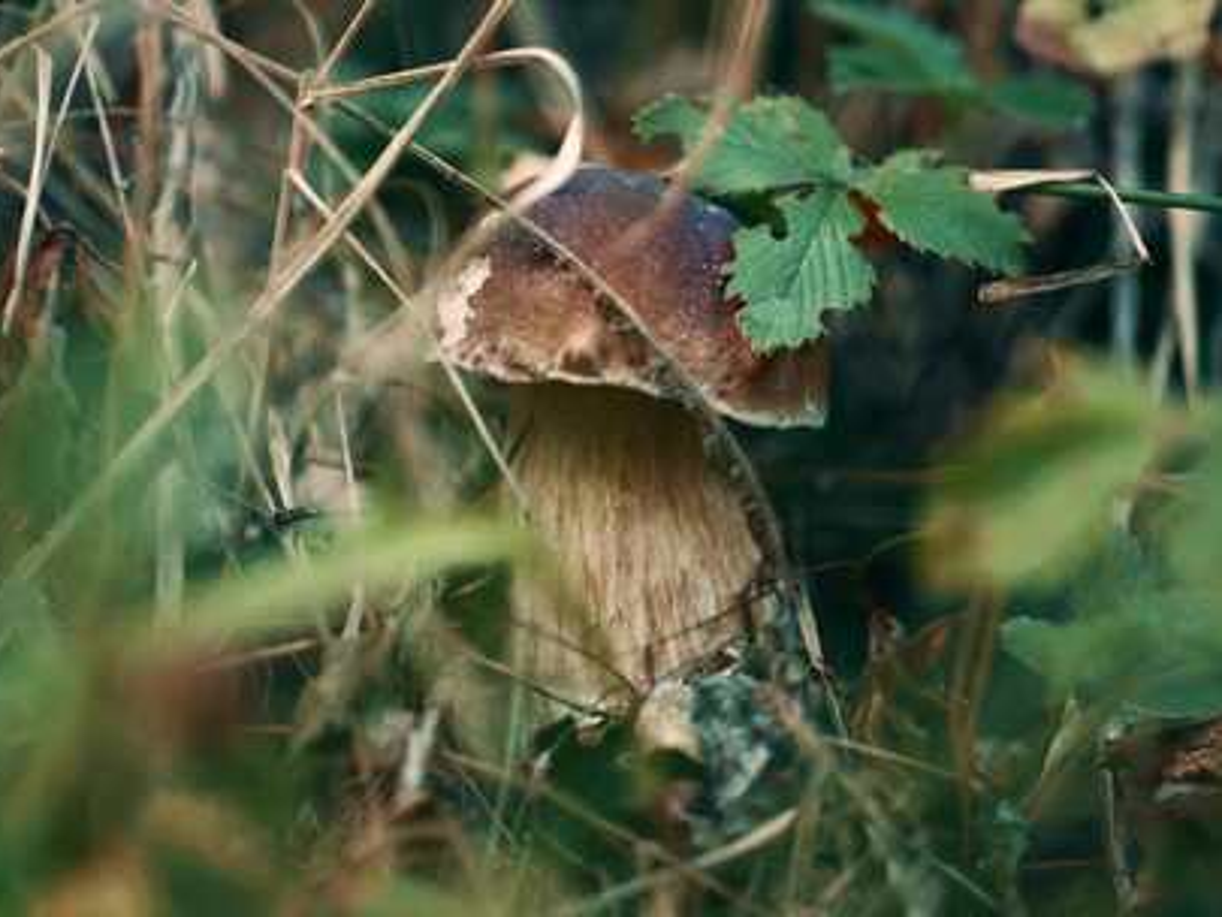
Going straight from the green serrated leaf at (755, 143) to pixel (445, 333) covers 8 centimeters.
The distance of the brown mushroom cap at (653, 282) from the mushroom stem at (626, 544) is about 7 centimeters.
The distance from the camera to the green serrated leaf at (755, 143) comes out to 56 centimeters.
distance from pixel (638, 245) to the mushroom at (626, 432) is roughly 5 centimeters
